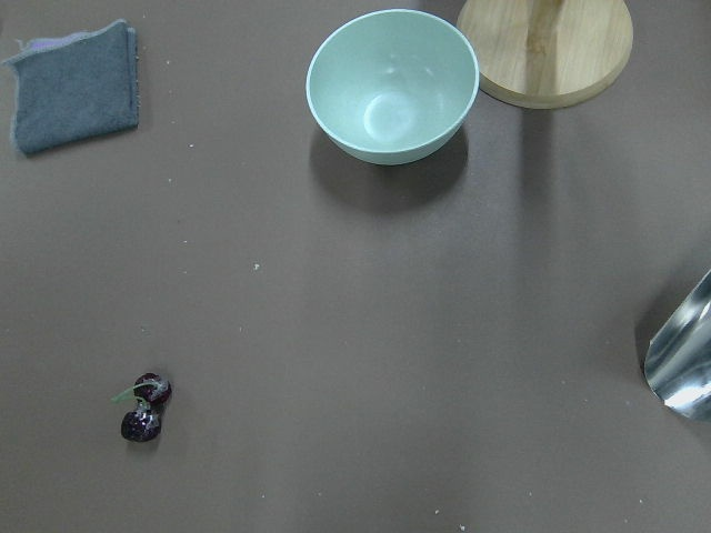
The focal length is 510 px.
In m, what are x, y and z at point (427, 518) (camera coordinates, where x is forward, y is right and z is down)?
(0.351, 0.048, 0.173)

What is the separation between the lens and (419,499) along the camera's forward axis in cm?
35.5

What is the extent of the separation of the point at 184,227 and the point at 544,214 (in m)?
0.300

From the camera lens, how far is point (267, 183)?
448mm

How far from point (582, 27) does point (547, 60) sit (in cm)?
4.5

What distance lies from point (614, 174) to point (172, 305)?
1.222 feet

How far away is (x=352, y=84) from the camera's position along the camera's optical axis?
17.29 inches

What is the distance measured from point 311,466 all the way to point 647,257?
293 millimetres

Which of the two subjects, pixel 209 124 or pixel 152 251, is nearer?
pixel 152 251

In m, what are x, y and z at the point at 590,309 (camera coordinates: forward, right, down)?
(0.379, 0.172, 0.033)

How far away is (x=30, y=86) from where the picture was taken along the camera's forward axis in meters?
0.508

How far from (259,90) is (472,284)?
0.267 m

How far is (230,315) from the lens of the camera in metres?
0.415

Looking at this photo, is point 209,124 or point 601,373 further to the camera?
point 209,124

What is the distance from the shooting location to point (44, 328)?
434 millimetres

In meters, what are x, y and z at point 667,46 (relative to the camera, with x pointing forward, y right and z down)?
(0.437, 0.265, -0.187)

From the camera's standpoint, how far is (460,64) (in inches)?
16.05

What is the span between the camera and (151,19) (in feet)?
1.726

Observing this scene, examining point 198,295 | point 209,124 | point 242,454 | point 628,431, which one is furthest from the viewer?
point 209,124

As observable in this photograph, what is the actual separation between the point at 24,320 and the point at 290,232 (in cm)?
24.0

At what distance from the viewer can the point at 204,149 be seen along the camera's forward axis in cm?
46.8

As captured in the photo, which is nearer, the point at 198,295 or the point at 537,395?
the point at 537,395

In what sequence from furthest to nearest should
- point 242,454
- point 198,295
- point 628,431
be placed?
point 198,295
point 242,454
point 628,431
